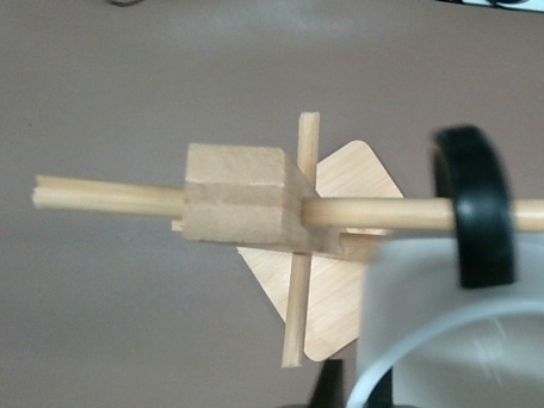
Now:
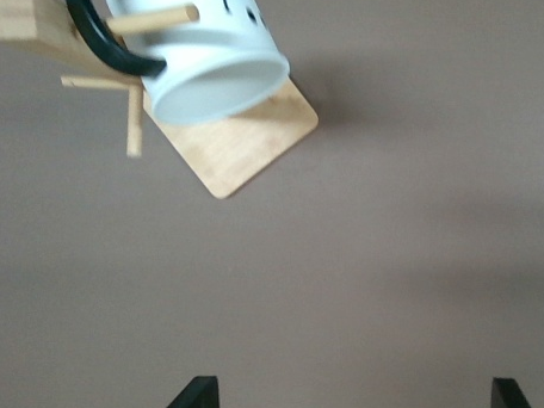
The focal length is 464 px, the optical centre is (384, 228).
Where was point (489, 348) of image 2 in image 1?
out of view
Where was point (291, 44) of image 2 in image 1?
[420, 177]
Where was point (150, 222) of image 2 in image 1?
[219, 385]
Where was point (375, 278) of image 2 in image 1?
out of view
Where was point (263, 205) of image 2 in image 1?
hidden
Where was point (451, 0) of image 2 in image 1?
out of view
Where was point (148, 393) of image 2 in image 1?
out of view
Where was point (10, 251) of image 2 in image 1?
out of view
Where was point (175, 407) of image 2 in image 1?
on the gripper
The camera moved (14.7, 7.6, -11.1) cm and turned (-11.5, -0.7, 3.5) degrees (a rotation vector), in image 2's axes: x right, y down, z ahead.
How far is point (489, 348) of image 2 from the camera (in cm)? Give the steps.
In image 1: out of view, so can't triangulate
Estimated depth ≈ 59.8 cm
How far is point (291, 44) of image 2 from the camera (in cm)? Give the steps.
In image 1: (420, 177)
Lens distortion: small
With the camera's turn undone = (420, 177) rotated by (11.5, 0.7, -3.5) degrees = (421, 77)
Shift in x = 421 − 291 = 130 px
Pixels from centre = 421 − 384 = 37 px
Depth = (focal length × move right − pixels from centre × move ahead) ÷ shift = (464 × 14.7 − 37 × (-11.1)) ÷ 130 = (6820.8 − (-410.7)) ÷ 130 = 7231.5 ÷ 130 = 55.6 cm
